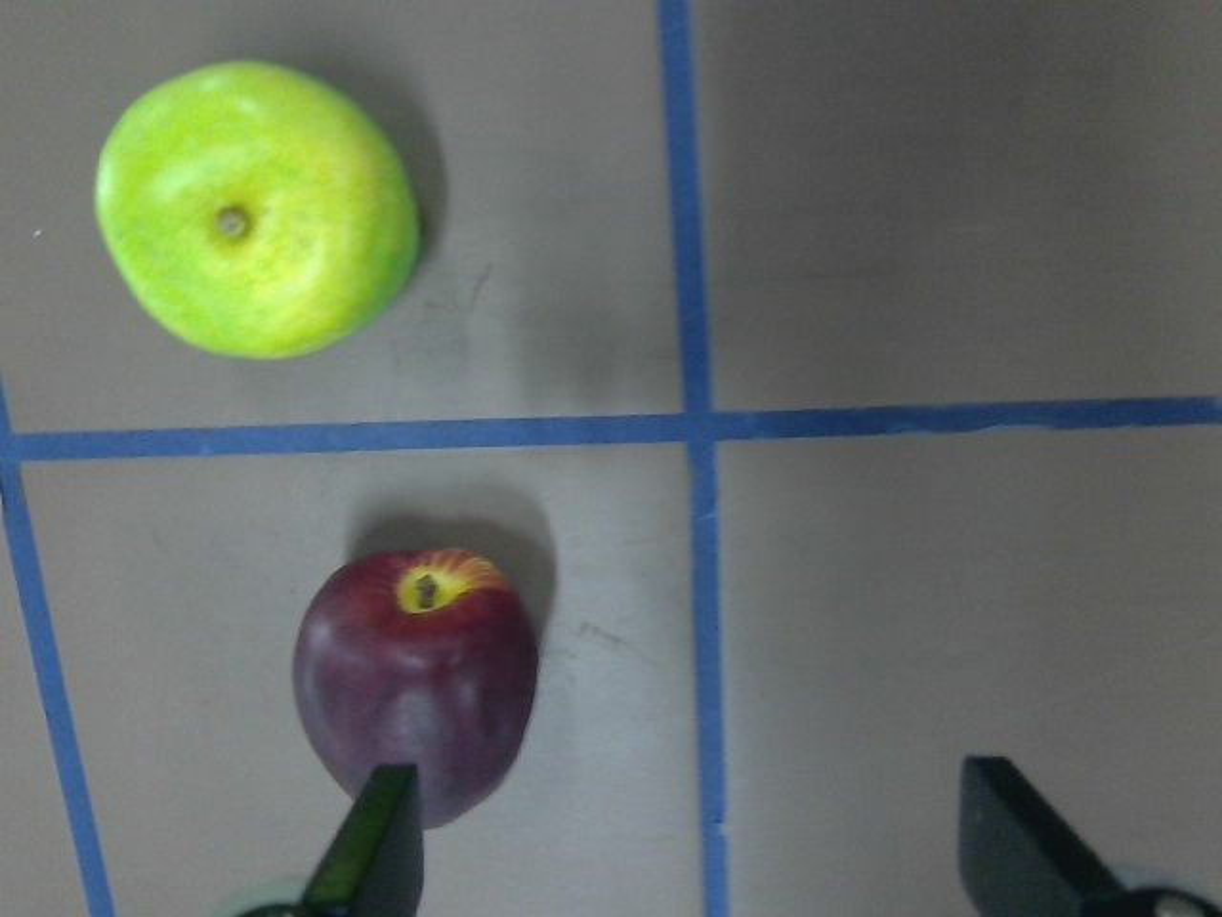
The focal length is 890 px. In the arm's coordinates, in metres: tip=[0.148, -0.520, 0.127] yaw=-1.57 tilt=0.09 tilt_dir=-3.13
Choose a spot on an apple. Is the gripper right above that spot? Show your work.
Apple: pixel (256, 205)
Going straight down, the gripper lands at: (655, 553)
Error right in the picture: about -0.098 m
Error up in the picture: about 0.108 m
Picture right, in the arm's axes = (cos(yaw), sin(yaw)) = (cos(-1.57), sin(-1.57)) = (0.001, -1.000)
Picture up, in the arm's axes = (-sin(yaw), cos(yaw)) = (1.000, 0.001)
Move = error right * picture right + error up * picture up = -0.098 * (0.001, -1.000) + 0.108 * (1.000, 0.001) = (0.108, 0.098) m
Goal = tip + move = (0.148, -0.520) + (0.108, 0.098) = (0.256, -0.422) m
Length of the move = sqrt(0.108^2 + 0.098^2) = 0.146 m
Lined up (within 0.02 m)? 0.146 >= 0.02, so no
